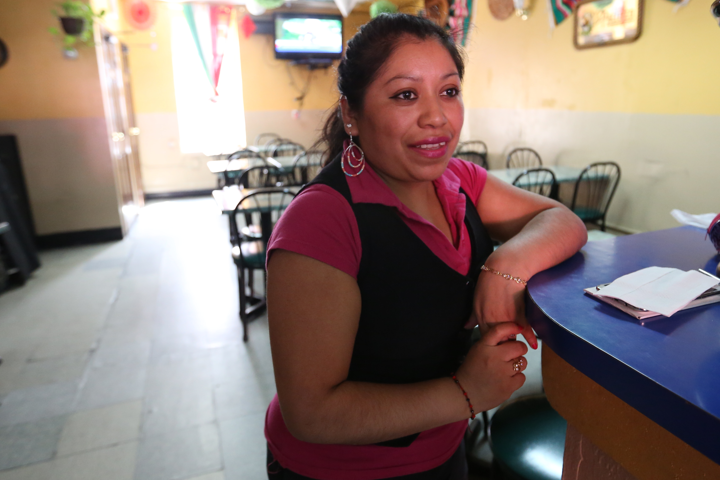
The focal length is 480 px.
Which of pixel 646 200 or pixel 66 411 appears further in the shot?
pixel 646 200

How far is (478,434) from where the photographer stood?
2.05m

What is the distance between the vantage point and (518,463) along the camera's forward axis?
1.31 metres

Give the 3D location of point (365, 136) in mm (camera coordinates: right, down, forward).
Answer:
(14, -194, 878)

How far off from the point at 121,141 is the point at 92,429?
4765 mm

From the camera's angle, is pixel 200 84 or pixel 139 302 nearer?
pixel 139 302

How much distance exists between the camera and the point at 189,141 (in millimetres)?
8273

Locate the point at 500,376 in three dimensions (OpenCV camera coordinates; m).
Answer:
(0.23, 0.22, 0.75)

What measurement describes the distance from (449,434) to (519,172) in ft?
12.0

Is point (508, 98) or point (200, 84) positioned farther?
point (200, 84)

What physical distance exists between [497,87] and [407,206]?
217 inches

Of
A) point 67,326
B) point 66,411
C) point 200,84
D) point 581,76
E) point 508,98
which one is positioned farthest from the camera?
point 200,84

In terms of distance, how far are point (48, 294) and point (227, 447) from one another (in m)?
2.82

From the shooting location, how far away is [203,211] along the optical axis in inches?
283

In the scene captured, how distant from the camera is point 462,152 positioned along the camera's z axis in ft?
19.1

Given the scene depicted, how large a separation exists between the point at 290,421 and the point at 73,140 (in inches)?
223

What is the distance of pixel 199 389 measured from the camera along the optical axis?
2740 mm

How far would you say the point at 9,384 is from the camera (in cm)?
286

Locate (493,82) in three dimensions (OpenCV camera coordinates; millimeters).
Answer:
(1710, -2009, 5860)

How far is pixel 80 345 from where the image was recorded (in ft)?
10.8

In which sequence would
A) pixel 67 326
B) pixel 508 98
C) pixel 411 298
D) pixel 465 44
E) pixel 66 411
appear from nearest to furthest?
pixel 411 298, pixel 465 44, pixel 66 411, pixel 67 326, pixel 508 98

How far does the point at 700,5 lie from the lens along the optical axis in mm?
3333

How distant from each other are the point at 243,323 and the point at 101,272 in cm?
220
